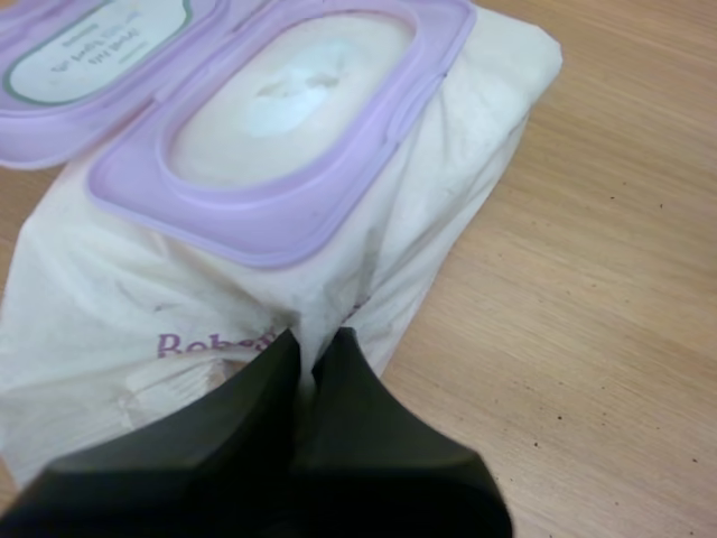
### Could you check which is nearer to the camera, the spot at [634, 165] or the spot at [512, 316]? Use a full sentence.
Comparing how far the spot at [634, 165] and the spot at [512, 316] are from the camera, the nearer is the spot at [512, 316].

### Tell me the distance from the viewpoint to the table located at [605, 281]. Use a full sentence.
The table located at [605, 281] is at a depth of 7.4 inches.

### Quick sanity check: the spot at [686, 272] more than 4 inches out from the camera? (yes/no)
Yes

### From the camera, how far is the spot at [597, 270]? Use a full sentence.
The spot at [597, 270] sits 7.5 inches from the camera.

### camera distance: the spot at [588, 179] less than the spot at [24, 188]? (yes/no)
No

